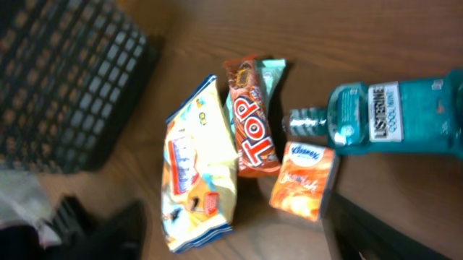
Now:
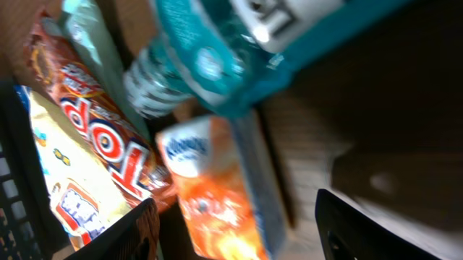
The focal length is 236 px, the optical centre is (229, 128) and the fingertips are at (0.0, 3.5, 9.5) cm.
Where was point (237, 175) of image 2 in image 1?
[326, 173]
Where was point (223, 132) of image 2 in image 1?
[330, 155]
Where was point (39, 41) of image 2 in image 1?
[248, 67]
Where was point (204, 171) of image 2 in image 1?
[309, 165]
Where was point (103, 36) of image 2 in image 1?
[275, 85]
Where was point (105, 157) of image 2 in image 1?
[247, 134]
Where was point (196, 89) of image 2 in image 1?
[332, 135]
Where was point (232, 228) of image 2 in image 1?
[310, 193]
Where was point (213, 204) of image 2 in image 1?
[305, 180]
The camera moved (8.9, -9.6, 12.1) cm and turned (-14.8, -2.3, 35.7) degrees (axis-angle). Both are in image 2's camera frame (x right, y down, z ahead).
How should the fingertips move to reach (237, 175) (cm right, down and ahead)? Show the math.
In image 1: (326, 173)
Lens distortion: small
Without the rotation = (326, 173) rotated by (14.8, 2.3, -35.7) degrees = (328, 45)
Parallax in y = 45 - 175 = -130 px
Pixels from centre = 45 - 128 = -83 px
Depth = (focal length * move down - pixels from centre * move ahead) / parallax = (236 * (-9.6) - (-83) * 12.1) / (-130) = (-2265.6 - (-1004.3)) / (-130) = -1261.3 / (-130) = 9.7 cm
Right of the camera = (x - centre x) * depth / focal length = (237 - 229) * 9.7 / 236 = 0.3 cm
Down from the camera = (y - centre y) * depth / focal length = (175 - 128) * 9.7 / 236 = 1.9 cm
From the fingertips = (right, down, depth) - fingertips = (0.3, 1.9, 9.7) - (0.0, 3.5, 9.5) = (0.3, -1.6, 0.2) cm
If I closed now, would that point be between the fingertips? maybe
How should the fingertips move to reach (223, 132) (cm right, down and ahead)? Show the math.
In image 1: (330, 155)
Lens distortion: small
Without the rotation = (330, 155) rotated by (14.8, 2.3, -35.7) degrees = (322, 26)
Parallax in y = 26 - 132 = -106 px
Pixels from centre = 26 - 128 = -102 px
Depth = (focal length * move down - pixels from centre * move ahead) / parallax = (236 * (-9.6) - (-102) * 12.1) / (-106) = (-2265.6 - (-1234.2)) / (-106) = -1031.4 / (-106) = 9.7 cm
Right of the camera = (x - centre x) * depth / focal length = (223 - 229) * 9.7 / 236 = -0.2 cm
Down from the camera = (y - centre y) * depth / focal length = (132 - 128) * 9.7 / 236 = 0.2 cm
From the fingertips = (right, down, depth) - fingertips = (-0.2, 0.2, 9.7) - (0.0, 3.5, 9.5) = (-0.2, -3.3, 0.2) cm
If I closed now, would that point be between the fingertips? no
